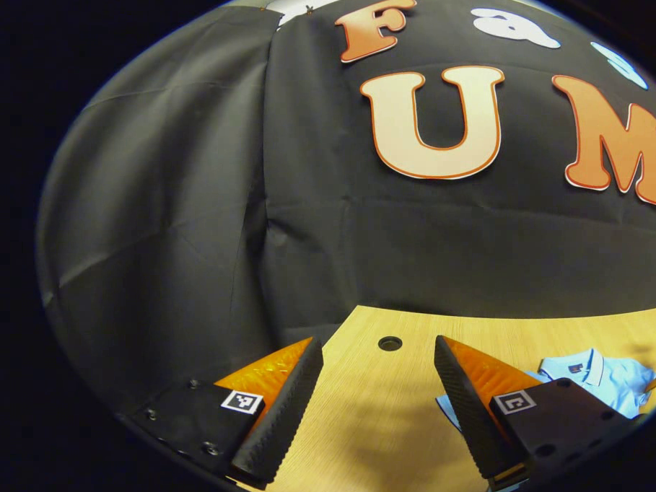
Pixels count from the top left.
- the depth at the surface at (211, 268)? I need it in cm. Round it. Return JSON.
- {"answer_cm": 48}
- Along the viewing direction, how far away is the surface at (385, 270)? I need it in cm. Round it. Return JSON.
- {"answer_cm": 58}
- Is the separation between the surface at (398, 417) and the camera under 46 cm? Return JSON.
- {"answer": true}
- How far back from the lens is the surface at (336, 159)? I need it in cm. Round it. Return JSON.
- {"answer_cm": 55}
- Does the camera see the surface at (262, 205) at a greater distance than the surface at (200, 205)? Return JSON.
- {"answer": true}
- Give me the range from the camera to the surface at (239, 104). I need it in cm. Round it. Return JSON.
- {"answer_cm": 46}
